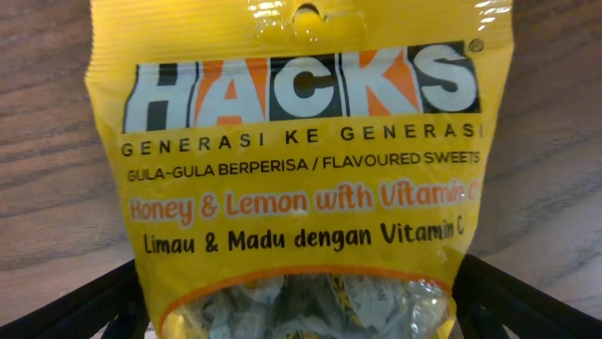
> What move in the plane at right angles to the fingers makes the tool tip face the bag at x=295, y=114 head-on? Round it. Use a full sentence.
To face the bag at x=295, y=114 head-on, the hand should translate 0 cm left and 5 cm up.
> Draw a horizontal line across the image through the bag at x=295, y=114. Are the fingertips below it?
Yes.
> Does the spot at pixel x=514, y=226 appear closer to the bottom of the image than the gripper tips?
No.
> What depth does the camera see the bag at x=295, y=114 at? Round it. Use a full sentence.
The z-distance from the camera to the bag at x=295, y=114 is 7 cm.
